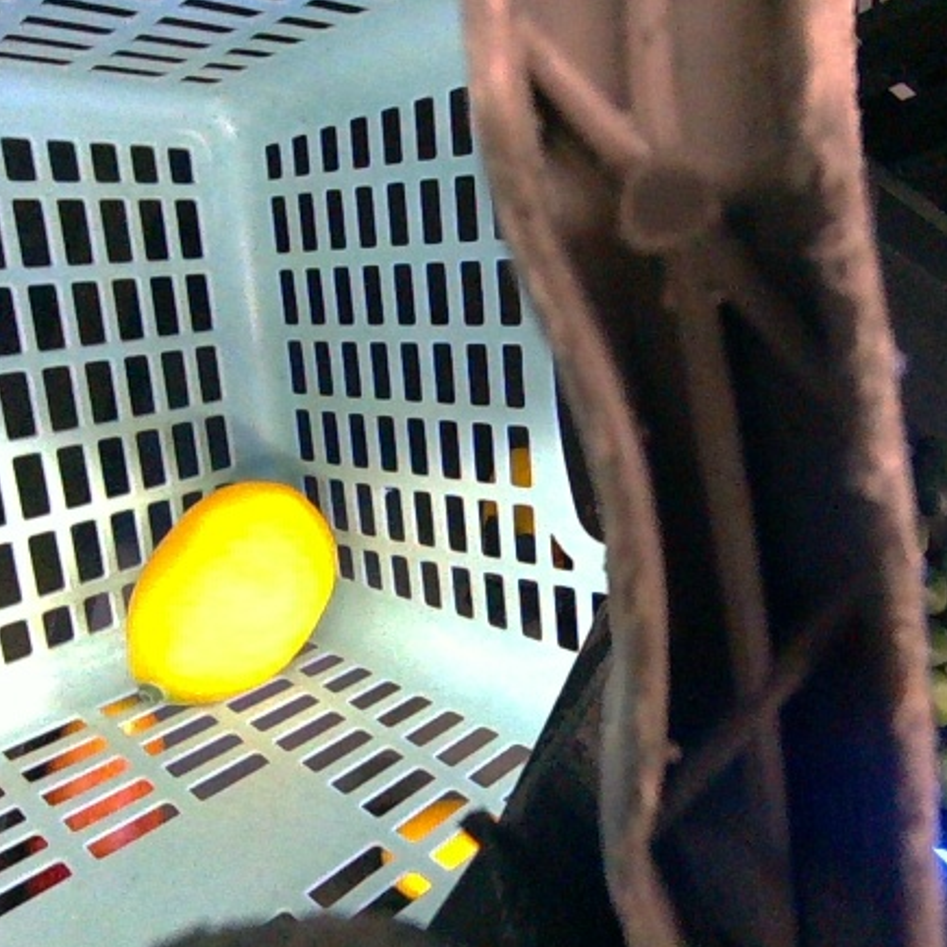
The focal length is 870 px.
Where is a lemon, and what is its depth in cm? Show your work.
Position in the image: (234, 588)
Endpoints: (159, 691), (304, 497)
Size in pixels = √((304 − 159)² + (691 − 497)²) = 242 px
Actual size ≈ 8.0 cm
Depth = focal length × actual size ÷ size in pixels = 870 × 8.0 ÷ 242 = 28.8 cm
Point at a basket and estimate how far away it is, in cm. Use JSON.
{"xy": [3, 303], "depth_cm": 27.3}
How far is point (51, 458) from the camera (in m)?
0.287
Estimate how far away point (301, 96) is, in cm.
29.2
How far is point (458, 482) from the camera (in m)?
0.296
